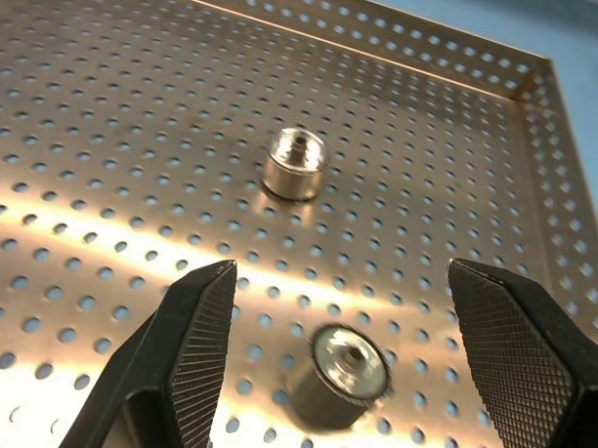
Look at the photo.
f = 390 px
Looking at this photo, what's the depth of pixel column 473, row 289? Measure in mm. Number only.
91

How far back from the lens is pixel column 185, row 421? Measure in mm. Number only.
65

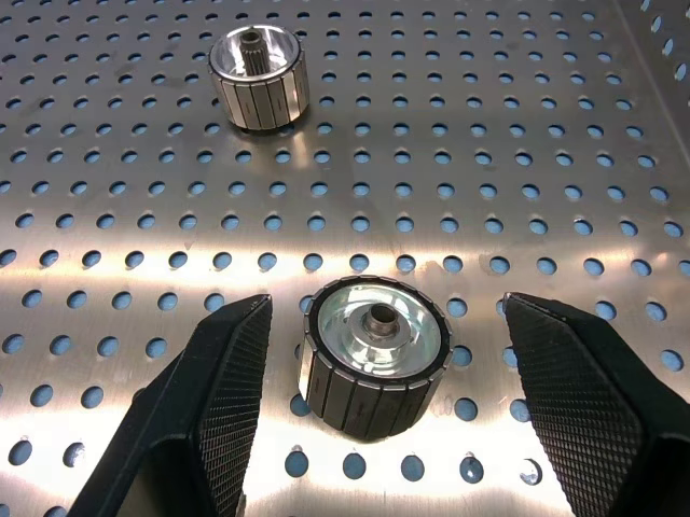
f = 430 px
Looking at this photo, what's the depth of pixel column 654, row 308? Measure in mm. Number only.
144

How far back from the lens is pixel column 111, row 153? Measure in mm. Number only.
183

